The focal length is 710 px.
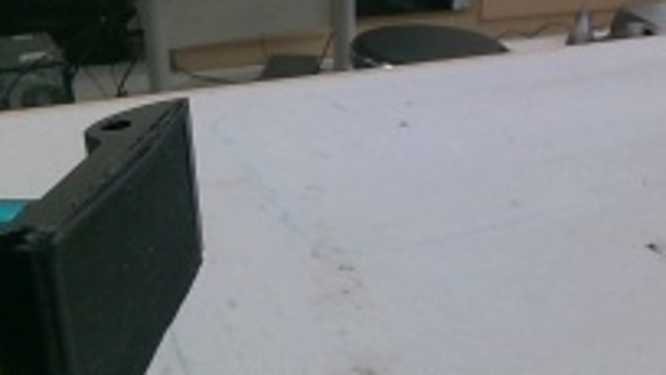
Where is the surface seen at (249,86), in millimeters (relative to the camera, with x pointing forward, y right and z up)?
(432, -50, 62)

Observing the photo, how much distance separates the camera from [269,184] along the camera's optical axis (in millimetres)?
311

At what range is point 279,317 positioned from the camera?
0.739 feet

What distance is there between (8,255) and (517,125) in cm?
33.3

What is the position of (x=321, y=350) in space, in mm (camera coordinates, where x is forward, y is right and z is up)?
(211, -3, -46)

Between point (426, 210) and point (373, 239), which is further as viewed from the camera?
point (426, 210)

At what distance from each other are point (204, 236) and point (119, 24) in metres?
2.361

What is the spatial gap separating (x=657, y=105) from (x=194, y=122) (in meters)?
0.265

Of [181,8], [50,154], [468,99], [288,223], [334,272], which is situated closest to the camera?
[334,272]

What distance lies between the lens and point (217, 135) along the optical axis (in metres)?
0.364

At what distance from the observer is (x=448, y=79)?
44.5 centimetres

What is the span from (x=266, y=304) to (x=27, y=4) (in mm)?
2477

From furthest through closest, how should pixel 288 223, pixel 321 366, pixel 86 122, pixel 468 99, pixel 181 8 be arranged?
1. pixel 181 8
2. pixel 468 99
3. pixel 86 122
4. pixel 288 223
5. pixel 321 366

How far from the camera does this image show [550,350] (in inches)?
8.19

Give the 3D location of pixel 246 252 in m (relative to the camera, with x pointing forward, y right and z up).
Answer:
(0.260, -0.030, -0.022)

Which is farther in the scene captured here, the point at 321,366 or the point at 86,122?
the point at 86,122

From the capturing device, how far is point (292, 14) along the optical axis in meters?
2.085

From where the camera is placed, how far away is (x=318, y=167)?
0.327m

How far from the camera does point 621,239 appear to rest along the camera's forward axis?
264mm

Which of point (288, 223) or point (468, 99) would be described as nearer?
point (288, 223)

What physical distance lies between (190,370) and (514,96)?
0.276 m

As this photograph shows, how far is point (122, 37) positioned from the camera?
8.134ft

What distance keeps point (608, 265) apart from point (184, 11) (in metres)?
1.816
